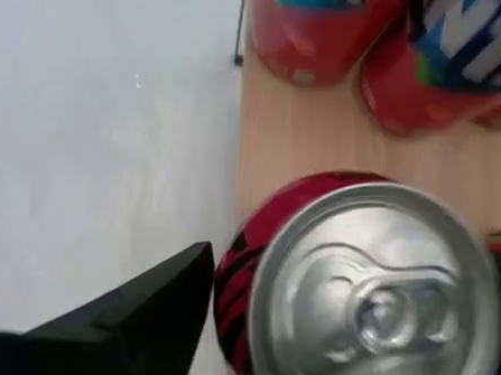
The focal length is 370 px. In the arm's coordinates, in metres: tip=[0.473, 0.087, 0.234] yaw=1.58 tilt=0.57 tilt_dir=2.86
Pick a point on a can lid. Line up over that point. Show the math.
Can lid: pixel (371, 297)
Going straight down, the gripper lands at: (334, 263)
Gap right in the picture ≈ -0.002 m
Gap up in the picture ≈ -0.007 m
Picture right, in the arm's axes = (cos(yaw), sin(yaw)) = (cos(1.58), sin(1.58)) = (-0.009, 1.000)
Picture up, in the arm's axes = (-sin(yaw), cos(yaw)) = (-1.000, -0.009)
Move = gap right × picture right + gap up × picture up = -0.002 × (-0.009, 1.000) + (-0.007) × (-1.000, -0.009) = (0.007, -0.002) m
New position = tip + move = (0.473, 0.087) + (0.007, -0.002) = (0.480, 0.085) m
Distance to move = √(0.007² + (-0.002)²) = 0.007 m
Already lined up (within 0.02 m)? 0.007 < 0.02, so yes
